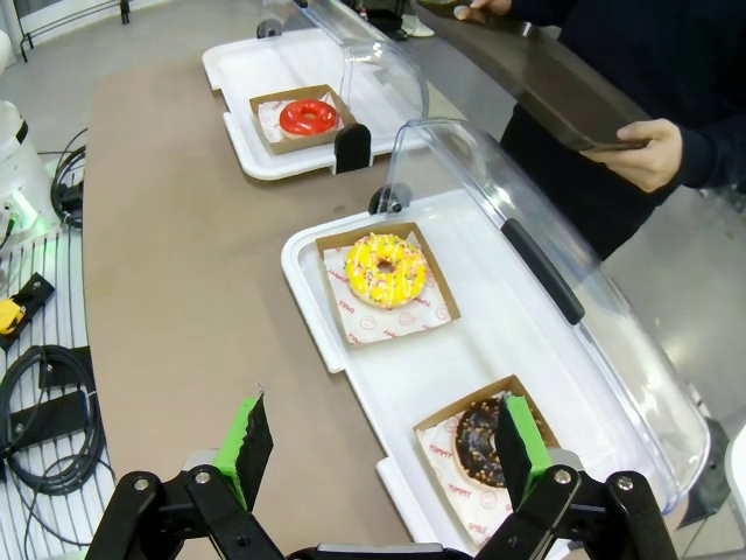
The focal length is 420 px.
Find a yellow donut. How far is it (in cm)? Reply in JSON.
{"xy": [387, 268], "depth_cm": 47.9}
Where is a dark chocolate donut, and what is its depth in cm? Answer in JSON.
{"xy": [478, 426], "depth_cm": 38.2}
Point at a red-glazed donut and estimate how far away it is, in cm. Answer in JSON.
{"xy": [307, 117], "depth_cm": 61.2}
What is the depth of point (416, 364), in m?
0.447
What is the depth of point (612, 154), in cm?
34.0
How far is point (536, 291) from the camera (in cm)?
51.9
